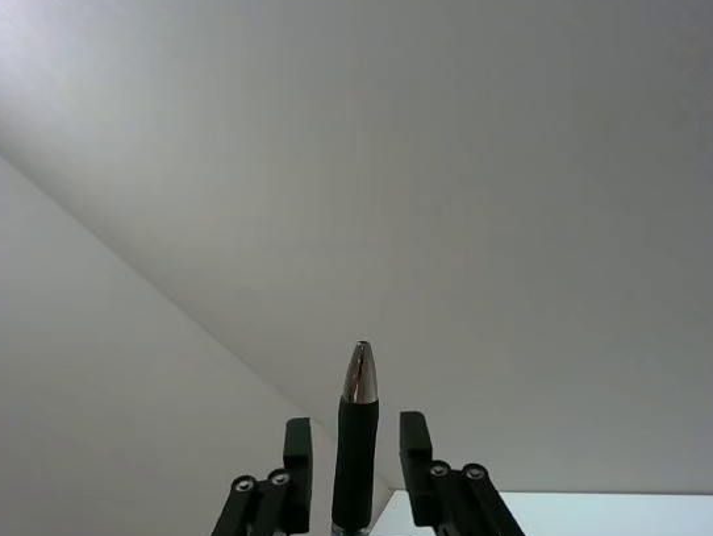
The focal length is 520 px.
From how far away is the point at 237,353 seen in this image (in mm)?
860

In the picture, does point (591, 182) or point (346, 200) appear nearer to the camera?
point (591, 182)

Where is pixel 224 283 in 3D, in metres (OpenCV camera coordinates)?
(-0.174, 0.021, 0.678)

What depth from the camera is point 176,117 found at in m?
0.461

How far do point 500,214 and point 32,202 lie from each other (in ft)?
2.617

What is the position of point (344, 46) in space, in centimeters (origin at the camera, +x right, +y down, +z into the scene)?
(-0.7, -12.8, 30.1)

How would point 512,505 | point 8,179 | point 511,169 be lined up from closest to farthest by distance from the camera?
point 511,169 → point 512,505 → point 8,179

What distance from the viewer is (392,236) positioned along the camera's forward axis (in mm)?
408

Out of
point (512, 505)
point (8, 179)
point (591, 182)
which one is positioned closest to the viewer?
point (591, 182)

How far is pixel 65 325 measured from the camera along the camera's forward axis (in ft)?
2.576

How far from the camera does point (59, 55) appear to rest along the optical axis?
19.78 inches

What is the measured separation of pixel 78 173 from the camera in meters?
0.690

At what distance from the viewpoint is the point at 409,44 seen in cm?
27.6

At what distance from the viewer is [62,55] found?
19.71 inches

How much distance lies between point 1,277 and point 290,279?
515 mm

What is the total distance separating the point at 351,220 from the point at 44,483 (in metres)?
0.625

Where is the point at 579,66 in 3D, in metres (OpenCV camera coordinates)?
(0.100, -0.091, 0.237)

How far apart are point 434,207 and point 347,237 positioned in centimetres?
10.8

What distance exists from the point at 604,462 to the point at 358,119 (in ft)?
1.237

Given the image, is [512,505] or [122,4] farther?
[512,505]

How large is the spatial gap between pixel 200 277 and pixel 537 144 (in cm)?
54.0

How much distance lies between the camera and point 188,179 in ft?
1.746

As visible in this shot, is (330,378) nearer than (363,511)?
No
